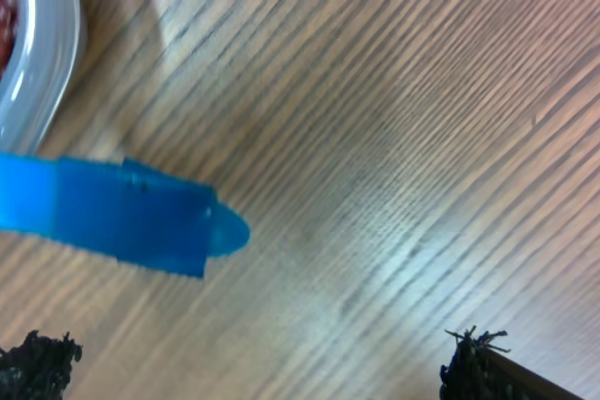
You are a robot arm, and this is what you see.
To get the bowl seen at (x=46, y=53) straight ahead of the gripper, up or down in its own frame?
up

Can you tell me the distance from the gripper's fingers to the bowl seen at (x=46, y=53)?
about 3.6 in

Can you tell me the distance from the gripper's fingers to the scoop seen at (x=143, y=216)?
about 1.8 in

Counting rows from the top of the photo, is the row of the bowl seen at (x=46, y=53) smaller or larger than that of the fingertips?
smaller

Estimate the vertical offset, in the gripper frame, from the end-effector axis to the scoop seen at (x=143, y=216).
up by 1.2 in

